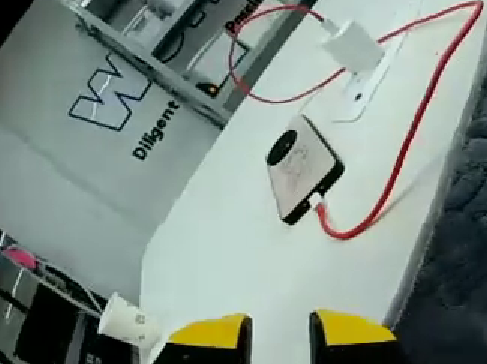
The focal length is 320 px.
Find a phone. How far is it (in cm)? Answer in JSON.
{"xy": [303, 173], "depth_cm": 31.7}
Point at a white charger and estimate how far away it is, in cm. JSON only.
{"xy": [352, 48], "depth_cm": 33.2}
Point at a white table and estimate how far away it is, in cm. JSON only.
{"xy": [240, 250], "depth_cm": 35.5}
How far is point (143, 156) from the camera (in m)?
2.32
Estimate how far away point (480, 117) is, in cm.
16.8
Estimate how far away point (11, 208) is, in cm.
175.2
